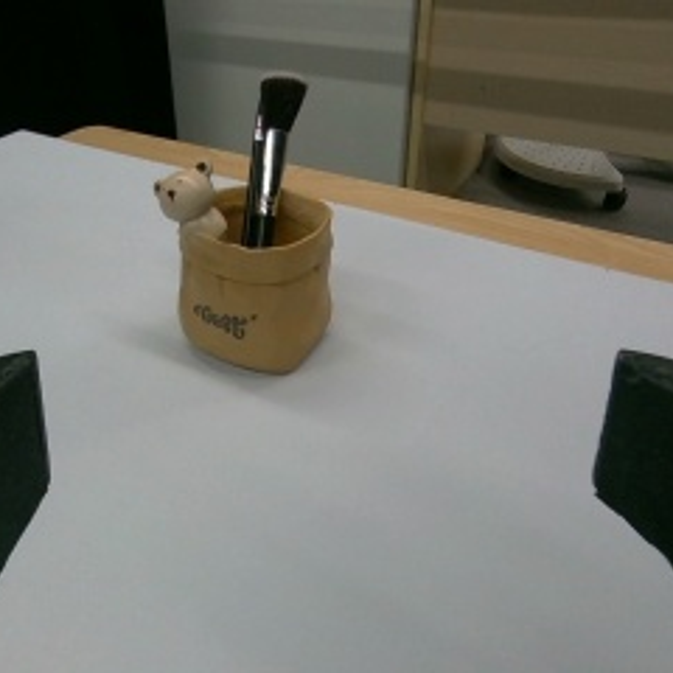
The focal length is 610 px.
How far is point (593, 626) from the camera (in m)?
0.209
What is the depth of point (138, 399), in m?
0.316
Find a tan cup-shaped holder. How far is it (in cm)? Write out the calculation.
Position in the image: (256, 298)
Edge pixels: (180, 280), (326, 280)
Span in the image = 326 - 180 = 146 px
Physical span ~ 7.5 cm
Depth = focal length * physical span / span in the image = 610 * 7.5 / 146 = 31.3 cm
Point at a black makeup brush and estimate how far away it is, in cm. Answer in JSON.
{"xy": [284, 88], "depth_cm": 31.8}
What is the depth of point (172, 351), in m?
0.347
